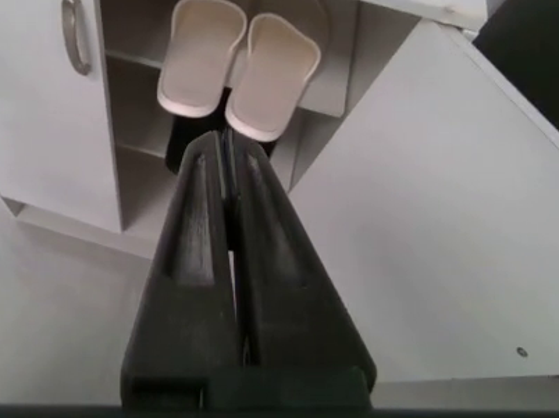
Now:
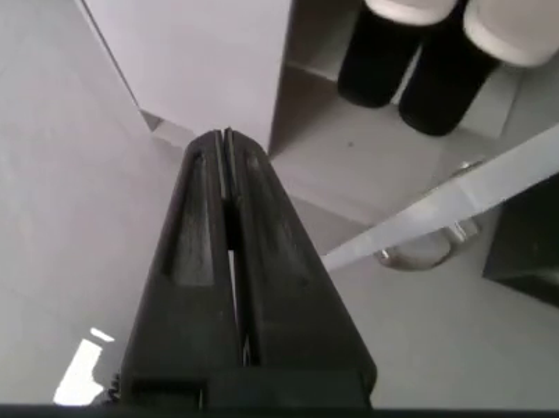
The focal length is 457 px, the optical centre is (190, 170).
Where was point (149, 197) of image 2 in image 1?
[17, 280]
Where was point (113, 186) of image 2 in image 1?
out of view
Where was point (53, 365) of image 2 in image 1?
out of view
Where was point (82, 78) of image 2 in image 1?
out of view
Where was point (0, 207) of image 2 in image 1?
out of view
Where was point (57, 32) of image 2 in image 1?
out of view
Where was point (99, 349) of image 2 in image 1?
out of view
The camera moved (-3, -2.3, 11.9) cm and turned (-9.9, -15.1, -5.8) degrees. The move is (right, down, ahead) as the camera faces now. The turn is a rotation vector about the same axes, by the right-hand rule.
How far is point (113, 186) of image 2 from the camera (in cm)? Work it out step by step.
Match in image 1: out of view, so can't triangulate
Estimated depth ~ 102.1 cm
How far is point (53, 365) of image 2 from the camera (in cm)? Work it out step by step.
Match in image 1: out of view, so can't triangulate
Estimated depth ~ 92.5 cm
